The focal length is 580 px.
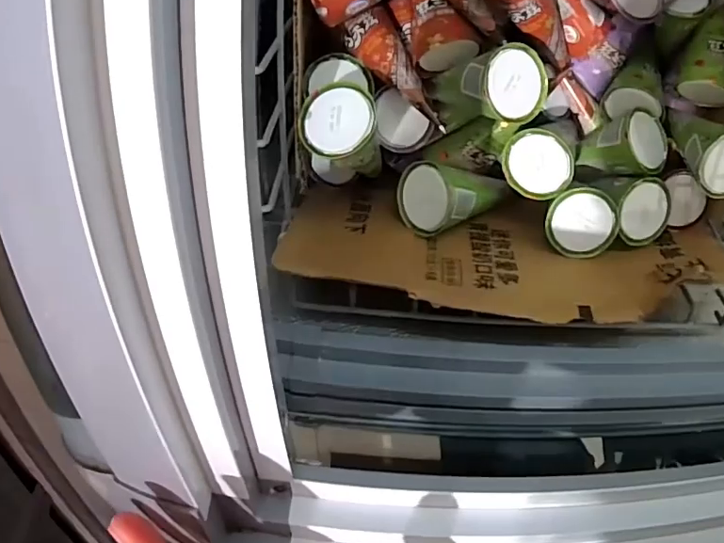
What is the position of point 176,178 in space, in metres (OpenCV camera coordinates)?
(-0.047, -0.021, 0.139)

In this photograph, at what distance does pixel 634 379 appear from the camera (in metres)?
0.406

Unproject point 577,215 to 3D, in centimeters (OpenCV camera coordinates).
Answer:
(17.3, -4.4, 44.3)

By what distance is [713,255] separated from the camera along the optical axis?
436mm

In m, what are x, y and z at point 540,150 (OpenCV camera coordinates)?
(0.142, -0.096, 0.441)

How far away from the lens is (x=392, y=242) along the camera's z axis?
1.486 ft

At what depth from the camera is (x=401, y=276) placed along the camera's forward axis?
0.415m

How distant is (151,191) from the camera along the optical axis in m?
0.144

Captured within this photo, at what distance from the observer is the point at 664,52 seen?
0.475 m

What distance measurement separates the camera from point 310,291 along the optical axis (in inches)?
17.29

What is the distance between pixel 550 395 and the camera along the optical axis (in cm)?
41.1

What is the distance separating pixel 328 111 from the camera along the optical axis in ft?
1.367
